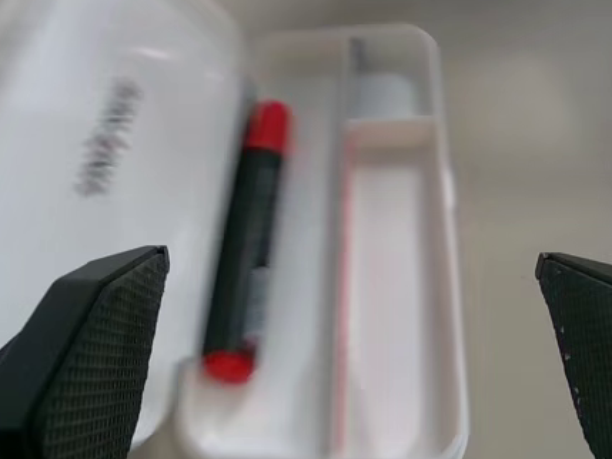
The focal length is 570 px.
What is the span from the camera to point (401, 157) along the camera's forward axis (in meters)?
0.229

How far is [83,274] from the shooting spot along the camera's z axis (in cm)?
8.0

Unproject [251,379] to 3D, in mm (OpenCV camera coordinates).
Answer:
(-18, 50, 186)

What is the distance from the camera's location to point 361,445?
0.171m

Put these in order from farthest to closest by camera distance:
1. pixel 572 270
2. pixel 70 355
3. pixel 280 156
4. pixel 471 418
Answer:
1. pixel 280 156
2. pixel 471 418
3. pixel 572 270
4. pixel 70 355

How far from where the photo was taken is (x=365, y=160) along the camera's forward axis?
231 millimetres

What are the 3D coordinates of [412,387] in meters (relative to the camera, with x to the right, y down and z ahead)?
(0.034, 0.051, 0.180)

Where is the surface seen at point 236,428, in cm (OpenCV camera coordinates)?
(-2.2, 6.3, 17.8)

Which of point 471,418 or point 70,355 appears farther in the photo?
point 471,418

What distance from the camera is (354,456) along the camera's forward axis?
0.170 metres

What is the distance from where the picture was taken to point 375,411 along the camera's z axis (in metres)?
0.177

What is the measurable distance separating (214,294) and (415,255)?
74 millimetres

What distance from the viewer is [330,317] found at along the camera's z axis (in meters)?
0.195

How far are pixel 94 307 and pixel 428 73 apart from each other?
0.710ft

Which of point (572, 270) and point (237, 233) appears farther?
point (237, 233)

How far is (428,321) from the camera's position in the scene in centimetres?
19.2

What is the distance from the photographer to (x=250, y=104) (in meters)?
0.250

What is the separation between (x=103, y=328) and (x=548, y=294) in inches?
2.90

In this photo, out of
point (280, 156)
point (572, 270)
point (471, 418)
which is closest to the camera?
point (572, 270)

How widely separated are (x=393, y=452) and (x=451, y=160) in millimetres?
115

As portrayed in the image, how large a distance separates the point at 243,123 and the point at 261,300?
0.276 ft

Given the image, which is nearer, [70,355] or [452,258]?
[70,355]

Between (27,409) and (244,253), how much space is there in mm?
143
